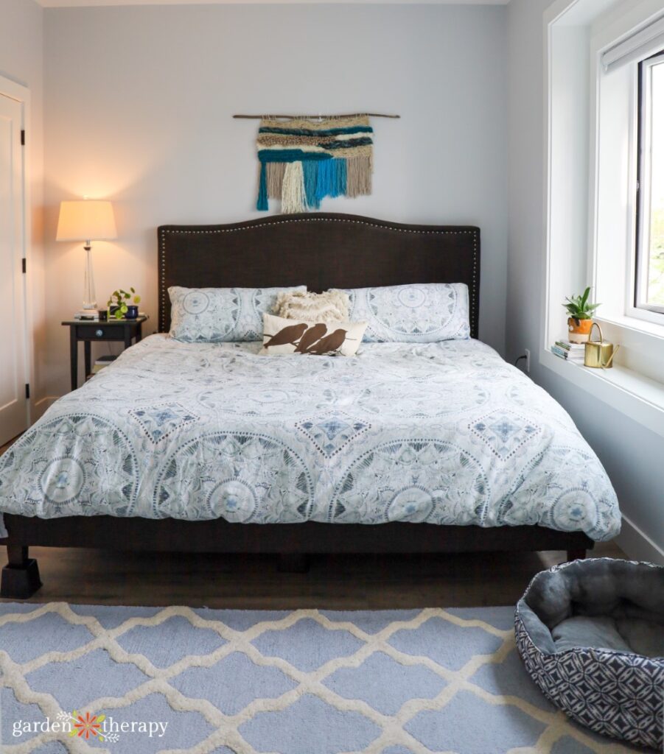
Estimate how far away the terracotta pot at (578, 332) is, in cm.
329.9
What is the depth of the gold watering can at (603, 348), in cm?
310.4
